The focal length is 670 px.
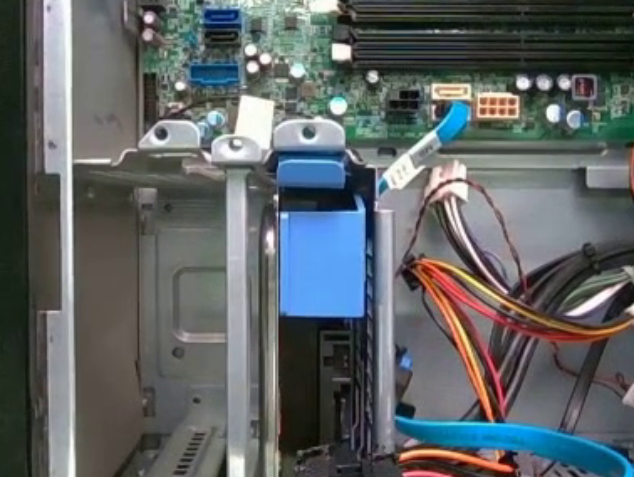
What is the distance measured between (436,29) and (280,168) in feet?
0.573

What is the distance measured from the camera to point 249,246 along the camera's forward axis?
0.559ft

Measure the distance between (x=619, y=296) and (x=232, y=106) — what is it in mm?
204

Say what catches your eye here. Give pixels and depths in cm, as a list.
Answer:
- disk [321, 264]: 16.6 cm

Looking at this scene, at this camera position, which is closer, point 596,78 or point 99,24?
point 99,24

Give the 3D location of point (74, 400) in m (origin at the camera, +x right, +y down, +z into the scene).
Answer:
(-0.058, 0.039, 0.158)

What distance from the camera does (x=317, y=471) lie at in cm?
15.6

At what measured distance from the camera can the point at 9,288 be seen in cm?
14.9

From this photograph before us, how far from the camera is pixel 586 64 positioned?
0.300 m

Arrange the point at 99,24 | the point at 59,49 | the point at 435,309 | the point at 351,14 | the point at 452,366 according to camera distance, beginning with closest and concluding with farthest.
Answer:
1. the point at 59,49
2. the point at 99,24
3. the point at 435,309
4. the point at 351,14
5. the point at 452,366

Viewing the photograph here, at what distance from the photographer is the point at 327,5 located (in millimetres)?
303

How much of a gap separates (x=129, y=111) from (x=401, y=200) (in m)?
0.131

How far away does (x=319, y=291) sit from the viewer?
16.6cm

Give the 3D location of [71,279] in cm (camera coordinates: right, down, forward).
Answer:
(-5.9, 1.0, 15.8)

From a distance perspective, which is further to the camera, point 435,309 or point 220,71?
point 220,71

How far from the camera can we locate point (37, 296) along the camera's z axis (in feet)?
0.500

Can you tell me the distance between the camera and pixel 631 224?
320 millimetres

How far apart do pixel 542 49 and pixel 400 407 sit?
17.7cm
